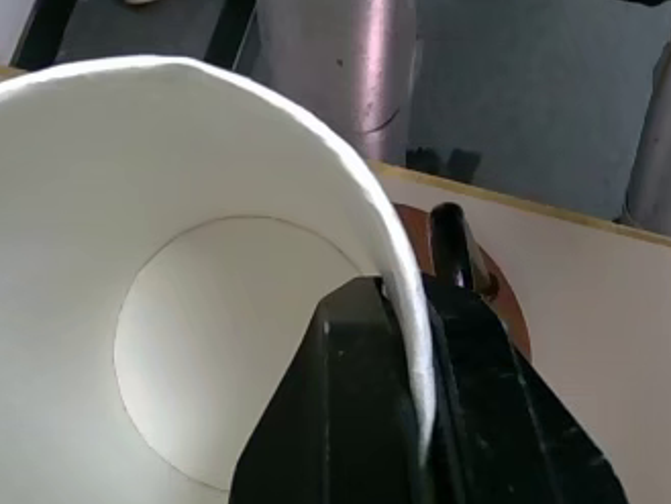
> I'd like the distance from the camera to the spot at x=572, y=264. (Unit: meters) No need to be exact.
Roughly 0.25 m.
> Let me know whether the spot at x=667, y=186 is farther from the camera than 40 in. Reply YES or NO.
NO.
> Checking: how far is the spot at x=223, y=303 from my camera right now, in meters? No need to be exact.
Roughly 0.14 m.
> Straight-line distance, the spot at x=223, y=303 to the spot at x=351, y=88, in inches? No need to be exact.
15 in
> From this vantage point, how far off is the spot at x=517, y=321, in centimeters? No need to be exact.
The depth is 25 cm.
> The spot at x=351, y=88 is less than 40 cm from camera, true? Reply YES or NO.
NO.
